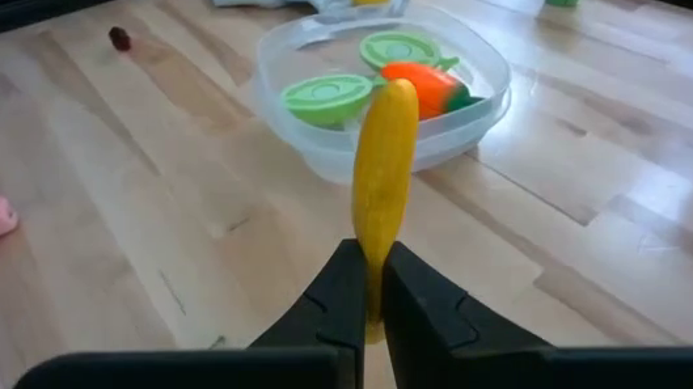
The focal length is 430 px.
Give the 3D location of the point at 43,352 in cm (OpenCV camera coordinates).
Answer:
(-15.7, 8.2, 22.0)

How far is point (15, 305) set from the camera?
23.9cm

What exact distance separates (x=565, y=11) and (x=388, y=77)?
280 mm

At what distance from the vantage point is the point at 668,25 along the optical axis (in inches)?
17.33

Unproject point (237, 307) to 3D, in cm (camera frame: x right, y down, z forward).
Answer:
(-6.0, 6.2, 23.7)

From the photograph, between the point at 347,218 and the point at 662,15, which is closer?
the point at 347,218

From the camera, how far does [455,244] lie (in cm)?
26.0

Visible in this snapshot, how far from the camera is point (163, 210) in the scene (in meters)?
0.285

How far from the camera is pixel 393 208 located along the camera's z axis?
104 millimetres

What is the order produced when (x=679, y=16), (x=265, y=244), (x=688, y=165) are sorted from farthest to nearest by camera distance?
(x=679, y=16)
(x=688, y=165)
(x=265, y=244)

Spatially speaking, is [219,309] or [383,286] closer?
[383,286]

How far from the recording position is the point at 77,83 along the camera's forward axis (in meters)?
0.397

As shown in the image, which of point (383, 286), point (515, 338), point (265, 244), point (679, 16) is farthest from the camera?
point (679, 16)

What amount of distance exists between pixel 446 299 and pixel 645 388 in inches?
1.48

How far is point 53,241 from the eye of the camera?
0.269 metres

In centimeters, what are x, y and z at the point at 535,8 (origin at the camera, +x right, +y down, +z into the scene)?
(21.0, -20.7, 47.4)

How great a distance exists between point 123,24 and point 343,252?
50.3 centimetres

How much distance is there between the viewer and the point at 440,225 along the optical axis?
26.9 cm

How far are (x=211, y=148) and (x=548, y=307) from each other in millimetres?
251

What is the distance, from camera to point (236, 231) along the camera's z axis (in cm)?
27.2

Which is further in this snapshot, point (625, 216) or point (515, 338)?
point (625, 216)

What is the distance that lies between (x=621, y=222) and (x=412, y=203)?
130 mm

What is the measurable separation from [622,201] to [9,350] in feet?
1.208
